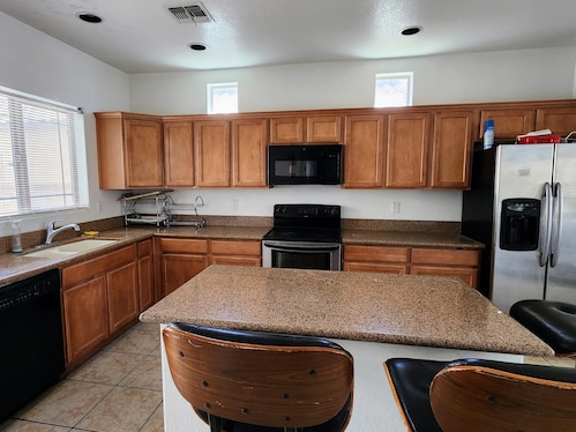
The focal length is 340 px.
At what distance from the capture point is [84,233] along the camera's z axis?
3.16m

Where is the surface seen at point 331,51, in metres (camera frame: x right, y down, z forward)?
(0.42, -1.61, 3.40)

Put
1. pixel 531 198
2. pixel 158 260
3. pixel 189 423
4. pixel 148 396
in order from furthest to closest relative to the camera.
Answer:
pixel 158 260 → pixel 531 198 → pixel 148 396 → pixel 189 423

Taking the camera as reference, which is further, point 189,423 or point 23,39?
point 23,39

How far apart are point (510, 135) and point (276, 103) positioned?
7.45ft

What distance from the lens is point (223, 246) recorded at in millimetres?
3436

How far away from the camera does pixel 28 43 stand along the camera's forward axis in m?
2.56

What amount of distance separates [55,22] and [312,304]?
115 inches

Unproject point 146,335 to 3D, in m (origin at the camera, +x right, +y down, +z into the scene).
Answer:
(-1.32, 1.11, 3.05)

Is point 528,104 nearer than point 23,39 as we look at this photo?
No

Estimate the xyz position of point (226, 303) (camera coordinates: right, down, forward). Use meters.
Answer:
(-0.27, 0.38, 1.45)

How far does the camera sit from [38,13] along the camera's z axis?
7.78ft

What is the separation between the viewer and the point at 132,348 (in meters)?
2.82

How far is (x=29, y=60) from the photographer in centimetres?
258

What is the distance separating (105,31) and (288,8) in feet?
5.04

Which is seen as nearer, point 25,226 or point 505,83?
point 25,226

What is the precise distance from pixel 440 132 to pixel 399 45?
890mm

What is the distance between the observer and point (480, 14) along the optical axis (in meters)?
2.70

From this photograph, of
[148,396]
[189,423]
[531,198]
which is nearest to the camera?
[189,423]

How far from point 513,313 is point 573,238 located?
135 centimetres

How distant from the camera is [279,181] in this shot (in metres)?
3.58

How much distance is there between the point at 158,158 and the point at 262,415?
327 cm

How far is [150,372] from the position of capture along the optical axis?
8.06 ft
